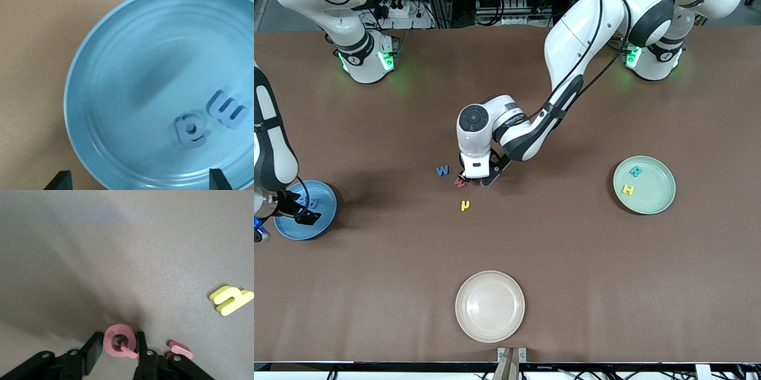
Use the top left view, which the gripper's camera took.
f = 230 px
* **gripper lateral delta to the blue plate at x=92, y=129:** Left: 0.044 metres.
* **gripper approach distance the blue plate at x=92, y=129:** 0.041 metres.
